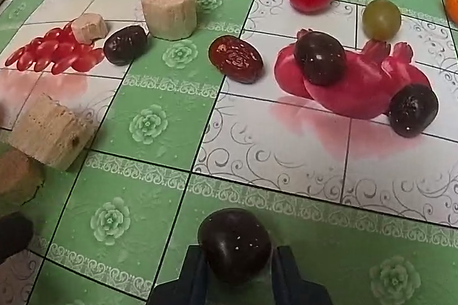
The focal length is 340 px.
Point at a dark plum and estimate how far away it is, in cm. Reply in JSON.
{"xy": [234, 244], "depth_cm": 11.3}
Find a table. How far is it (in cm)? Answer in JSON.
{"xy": [403, 275], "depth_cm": 12.2}
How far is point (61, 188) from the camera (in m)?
0.155
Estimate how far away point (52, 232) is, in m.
0.145
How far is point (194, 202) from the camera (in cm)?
14.5
